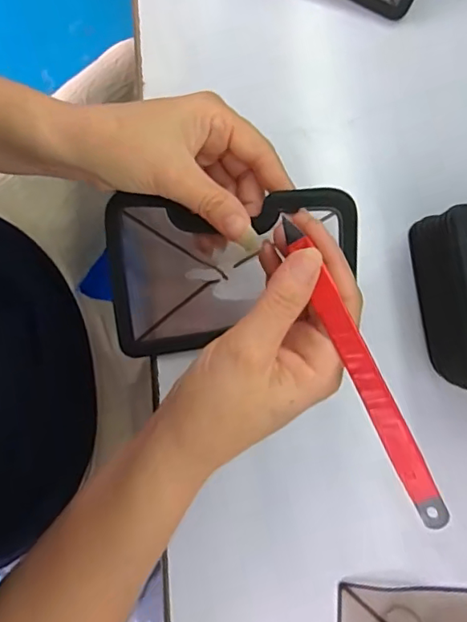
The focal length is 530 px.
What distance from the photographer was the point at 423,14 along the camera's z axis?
364mm

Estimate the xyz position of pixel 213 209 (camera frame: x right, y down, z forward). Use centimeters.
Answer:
(-1.0, -5.5, 27.1)

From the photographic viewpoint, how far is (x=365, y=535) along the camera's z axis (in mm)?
349

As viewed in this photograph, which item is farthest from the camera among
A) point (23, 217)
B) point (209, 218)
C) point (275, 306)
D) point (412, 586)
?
point (23, 217)

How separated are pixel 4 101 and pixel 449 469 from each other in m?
0.34

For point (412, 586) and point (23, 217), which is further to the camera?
point (23, 217)

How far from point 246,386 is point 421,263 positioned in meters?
0.17

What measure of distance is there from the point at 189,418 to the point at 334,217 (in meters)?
0.12

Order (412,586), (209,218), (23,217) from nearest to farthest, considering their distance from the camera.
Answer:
(209,218) → (412,586) → (23,217)

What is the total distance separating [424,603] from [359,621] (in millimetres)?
40

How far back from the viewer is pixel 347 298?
9.74 inches

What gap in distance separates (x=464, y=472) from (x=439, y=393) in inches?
1.89

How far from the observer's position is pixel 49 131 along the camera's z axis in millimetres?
263

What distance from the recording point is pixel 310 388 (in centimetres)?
24.8

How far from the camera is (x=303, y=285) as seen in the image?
0.785 ft

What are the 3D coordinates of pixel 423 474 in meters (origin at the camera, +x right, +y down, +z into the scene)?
(0.079, 0.064, 0.237)

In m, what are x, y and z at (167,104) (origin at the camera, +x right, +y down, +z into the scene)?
(-0.035, -0.110, 0.263)

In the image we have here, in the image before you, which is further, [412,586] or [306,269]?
[412,586]

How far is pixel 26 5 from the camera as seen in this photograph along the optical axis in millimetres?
1133

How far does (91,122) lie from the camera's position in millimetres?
259

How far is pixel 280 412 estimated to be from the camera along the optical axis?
0.814 feet

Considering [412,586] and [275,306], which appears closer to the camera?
[275,306]

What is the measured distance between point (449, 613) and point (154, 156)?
31.3 centimetres
